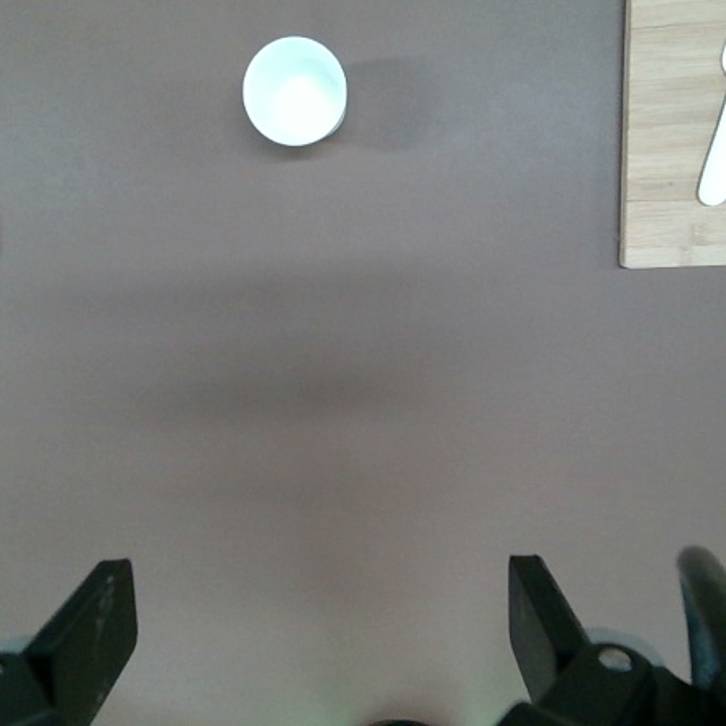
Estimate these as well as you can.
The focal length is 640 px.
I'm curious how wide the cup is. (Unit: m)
Approximately 0.077 m
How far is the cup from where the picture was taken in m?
Approximately 0.498 m
